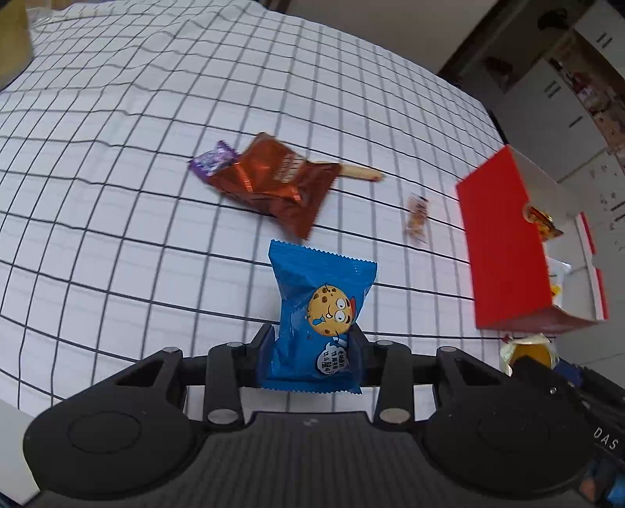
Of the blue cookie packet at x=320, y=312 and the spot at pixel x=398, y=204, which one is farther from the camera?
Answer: It would be the spot at pixel x=398, y=204.
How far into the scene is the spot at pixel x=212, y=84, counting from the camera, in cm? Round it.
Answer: Approximately 29 centimetres.
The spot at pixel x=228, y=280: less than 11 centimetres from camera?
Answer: No.
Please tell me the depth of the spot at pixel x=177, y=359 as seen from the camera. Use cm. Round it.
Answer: The depth is 9 centimetres.
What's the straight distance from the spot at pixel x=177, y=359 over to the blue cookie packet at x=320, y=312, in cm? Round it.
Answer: Roughly 7 centimetres in a straight line.
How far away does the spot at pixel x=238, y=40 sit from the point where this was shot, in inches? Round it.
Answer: Close to 13 inches.
